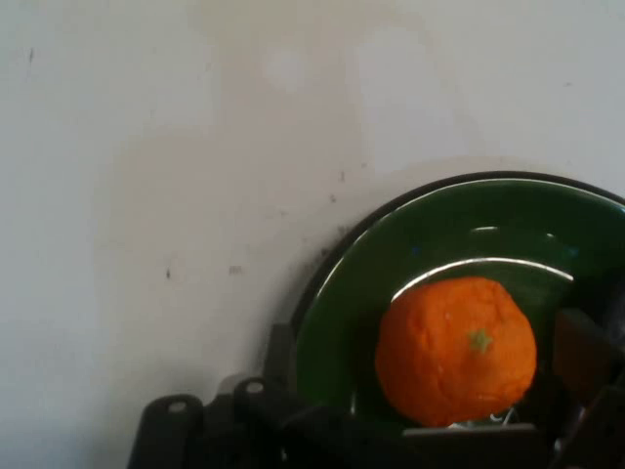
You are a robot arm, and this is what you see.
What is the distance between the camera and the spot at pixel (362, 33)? roughly 32.7 centimetres
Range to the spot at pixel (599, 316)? roughly 26.7 centimetres
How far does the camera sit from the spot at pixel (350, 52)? roughly 32.1 centimetres
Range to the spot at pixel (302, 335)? roughly 24.2 centimetres
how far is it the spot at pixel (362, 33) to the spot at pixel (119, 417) roughly 23.0 centimetres
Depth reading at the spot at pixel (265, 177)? roughly 28.8 centimetres
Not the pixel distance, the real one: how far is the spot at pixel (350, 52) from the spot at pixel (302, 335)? roughly 16.3 centimetres
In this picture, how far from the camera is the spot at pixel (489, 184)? roughly 26.7 centimetres
